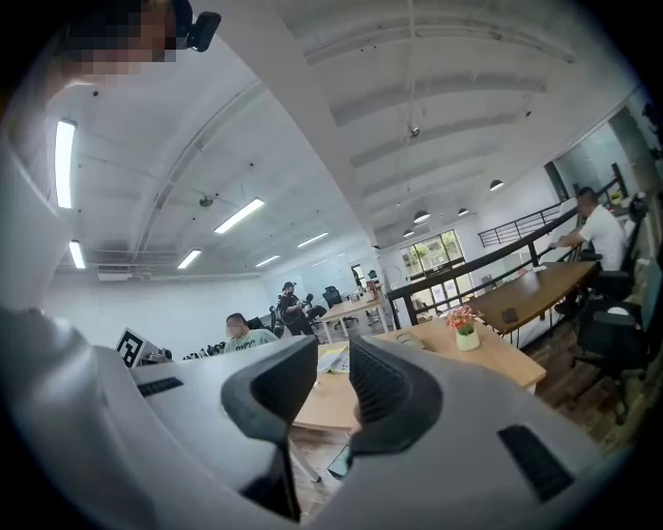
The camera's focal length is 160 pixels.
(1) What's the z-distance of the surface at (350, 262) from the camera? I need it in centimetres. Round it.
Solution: Approx. 593 cm.
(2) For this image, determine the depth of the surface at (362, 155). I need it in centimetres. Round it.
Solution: Approx. 301 cm.
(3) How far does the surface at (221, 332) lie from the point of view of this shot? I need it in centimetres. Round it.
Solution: Approx. 450 cm.
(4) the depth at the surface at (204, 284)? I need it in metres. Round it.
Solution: Approx. 4.63 m.
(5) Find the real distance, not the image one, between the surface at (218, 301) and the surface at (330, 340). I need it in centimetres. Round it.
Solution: Approx. 482 cm.
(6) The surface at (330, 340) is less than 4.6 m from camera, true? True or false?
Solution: True.
